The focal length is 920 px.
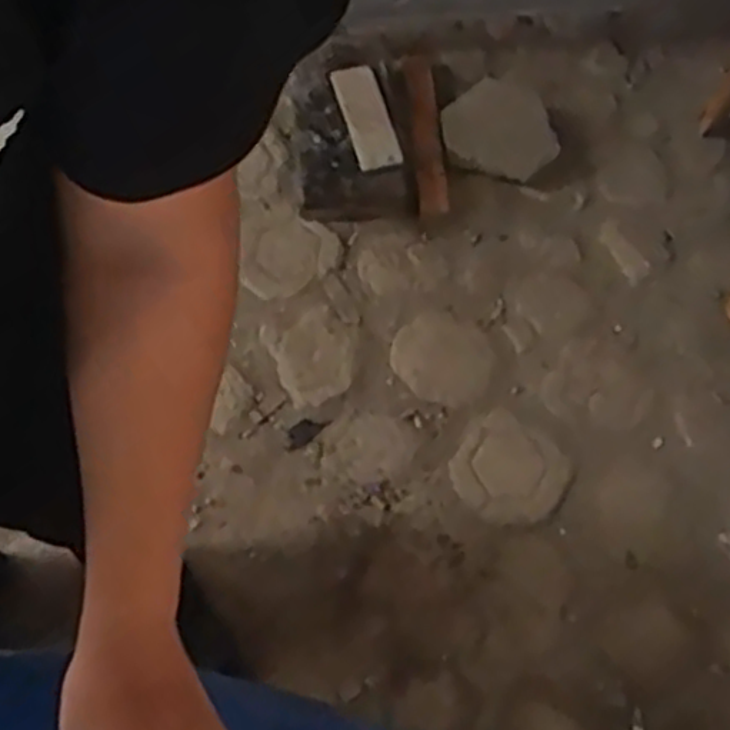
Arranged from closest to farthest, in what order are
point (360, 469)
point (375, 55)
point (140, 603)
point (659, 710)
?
point (140, 603) < point (659, 710) < point (360, 469) < point (375, 55)

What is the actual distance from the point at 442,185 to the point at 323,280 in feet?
0.875

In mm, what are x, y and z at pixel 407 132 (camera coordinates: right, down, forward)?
(77, -418, 1665)

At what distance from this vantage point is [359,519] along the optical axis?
143.7cm

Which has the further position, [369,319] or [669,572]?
[369,319]

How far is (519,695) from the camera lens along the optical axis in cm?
131.2

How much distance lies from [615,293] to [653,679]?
0.629 metres

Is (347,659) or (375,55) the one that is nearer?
(347,659)

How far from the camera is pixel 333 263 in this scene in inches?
62.92

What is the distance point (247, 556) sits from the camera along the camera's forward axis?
4.653 feet

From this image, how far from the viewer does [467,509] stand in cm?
143.3

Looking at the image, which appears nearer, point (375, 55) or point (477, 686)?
point (477, 686)

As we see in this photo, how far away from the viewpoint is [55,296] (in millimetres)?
1287

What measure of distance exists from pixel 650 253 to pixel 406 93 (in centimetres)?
52.8

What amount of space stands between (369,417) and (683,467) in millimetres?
497

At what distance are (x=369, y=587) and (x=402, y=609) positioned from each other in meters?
0.059

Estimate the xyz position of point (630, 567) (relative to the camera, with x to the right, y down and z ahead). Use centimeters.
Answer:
(40.0, 30.5, 139.0)

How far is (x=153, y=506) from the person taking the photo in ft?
1.706

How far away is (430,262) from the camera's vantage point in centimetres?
159.2

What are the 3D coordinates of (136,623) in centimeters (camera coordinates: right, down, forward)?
(-13.2, 15.0, 53.4)

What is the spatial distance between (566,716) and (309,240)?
863mm

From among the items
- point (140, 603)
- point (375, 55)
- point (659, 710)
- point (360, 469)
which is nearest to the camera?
point (140, 603)

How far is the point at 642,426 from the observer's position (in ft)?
4.887
